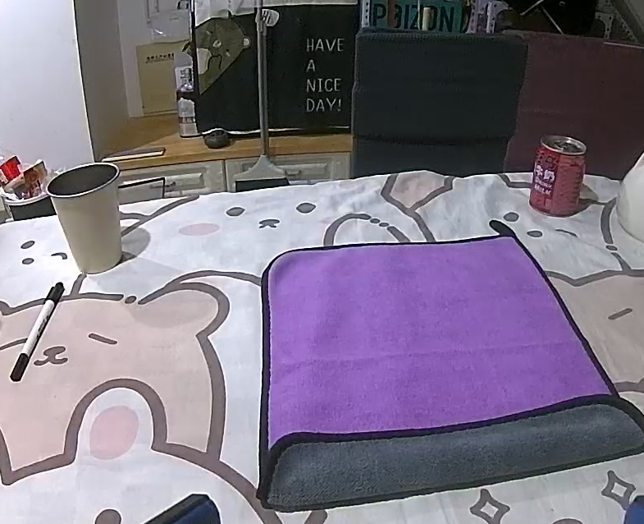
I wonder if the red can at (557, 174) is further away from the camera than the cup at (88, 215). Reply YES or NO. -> YES.
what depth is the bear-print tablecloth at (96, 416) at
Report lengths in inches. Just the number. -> 18.5
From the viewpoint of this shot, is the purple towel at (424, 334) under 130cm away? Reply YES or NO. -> YES.
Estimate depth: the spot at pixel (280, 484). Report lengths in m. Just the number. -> 0.392
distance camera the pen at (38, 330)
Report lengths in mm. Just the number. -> 567
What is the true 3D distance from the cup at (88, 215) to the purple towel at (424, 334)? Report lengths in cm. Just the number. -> 36.7
